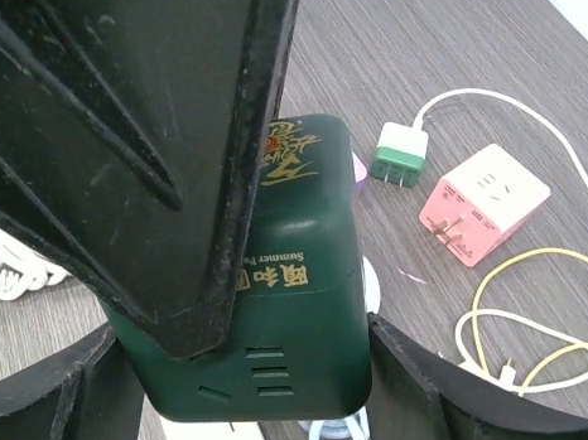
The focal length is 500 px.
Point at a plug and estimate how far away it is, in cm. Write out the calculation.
Pixel: (399, 158)
Edges: (393, 182), (408, 127)
Size in pixels = sqrt((408 - 393)^2 + (182 - 127)^2) = 57 px
Physical size: about 4.9 cm
Distance = focal length * physical size / size in pixels = 500 * 4.9 / 57 = 43.0 cm
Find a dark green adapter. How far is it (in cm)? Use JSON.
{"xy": [293, 362], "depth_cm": 10.5}
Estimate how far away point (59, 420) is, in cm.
8.3
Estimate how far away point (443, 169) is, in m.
0.44
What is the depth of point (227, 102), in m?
0.07
